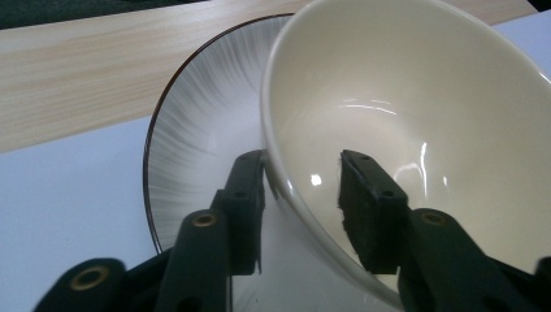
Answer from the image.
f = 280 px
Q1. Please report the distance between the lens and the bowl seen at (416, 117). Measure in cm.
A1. 14.5 cm

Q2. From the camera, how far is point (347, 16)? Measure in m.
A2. 0.107 m

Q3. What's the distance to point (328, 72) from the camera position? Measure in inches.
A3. 5.2 in

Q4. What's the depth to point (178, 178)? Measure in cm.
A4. 12.0 cm

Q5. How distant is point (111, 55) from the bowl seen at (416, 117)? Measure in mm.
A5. 194 mm

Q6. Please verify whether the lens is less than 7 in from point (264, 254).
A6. yes

